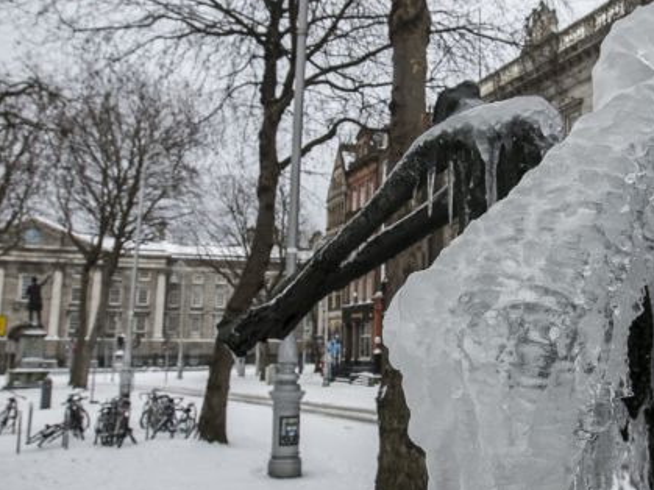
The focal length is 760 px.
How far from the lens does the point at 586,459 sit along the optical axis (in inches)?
44.4

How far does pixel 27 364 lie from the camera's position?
174 ft

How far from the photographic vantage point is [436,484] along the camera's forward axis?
1073 mm

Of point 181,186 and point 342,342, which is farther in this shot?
point 342,342

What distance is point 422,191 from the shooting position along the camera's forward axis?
2.36 metres

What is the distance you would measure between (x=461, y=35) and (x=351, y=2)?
3.63 m

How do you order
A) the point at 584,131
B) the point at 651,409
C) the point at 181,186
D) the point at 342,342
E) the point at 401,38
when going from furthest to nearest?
the point at 342,342 → the point at 181,186 → the point at 401,38 → the point at 651,409 → the point at 584,131

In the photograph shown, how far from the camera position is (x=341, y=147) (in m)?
17.5

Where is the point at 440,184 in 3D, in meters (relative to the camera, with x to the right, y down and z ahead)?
(0.34, -0.18, 2.21)

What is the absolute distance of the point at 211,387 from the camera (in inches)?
610

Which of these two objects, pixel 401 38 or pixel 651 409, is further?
pixel 401 38

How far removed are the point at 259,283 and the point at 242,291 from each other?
0.35 m

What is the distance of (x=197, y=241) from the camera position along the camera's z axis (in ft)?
136

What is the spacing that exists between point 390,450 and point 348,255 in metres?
5.75

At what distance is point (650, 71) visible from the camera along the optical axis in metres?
1.39

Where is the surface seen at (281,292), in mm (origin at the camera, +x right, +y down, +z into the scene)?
(-126, 143, 2374)

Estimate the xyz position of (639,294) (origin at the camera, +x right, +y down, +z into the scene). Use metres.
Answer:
(0.53, 0.09, 1.23)

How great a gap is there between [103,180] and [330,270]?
81.2ft

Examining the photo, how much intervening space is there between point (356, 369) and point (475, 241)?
154ft

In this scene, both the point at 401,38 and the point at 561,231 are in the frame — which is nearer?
the point at 561,231

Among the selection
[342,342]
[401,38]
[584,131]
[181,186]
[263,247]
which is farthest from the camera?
[342,342]

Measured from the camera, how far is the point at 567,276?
106cm

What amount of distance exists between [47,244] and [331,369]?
45896 mm
